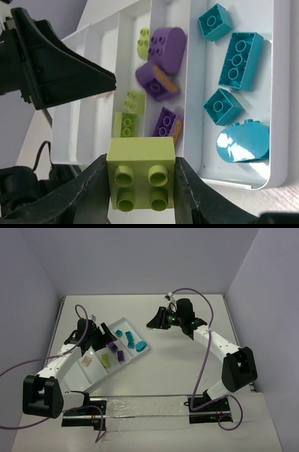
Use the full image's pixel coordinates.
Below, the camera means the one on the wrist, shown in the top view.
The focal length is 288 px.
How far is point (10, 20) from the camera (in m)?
0.292
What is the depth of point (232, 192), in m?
0.340
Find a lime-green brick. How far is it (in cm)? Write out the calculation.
Pixel: (141, 172)
Edge pixels: (140, 136), (141, 208)
Apparent size = sqrt((141 - 140)^2 + (208 - 136)^2) = 72 px
Real size ≈ 3.7 cm
Distance = focal length * real size / apparent size = 288 * 3.7 / 72 = 14.8 cm
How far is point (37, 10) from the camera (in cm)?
65.4
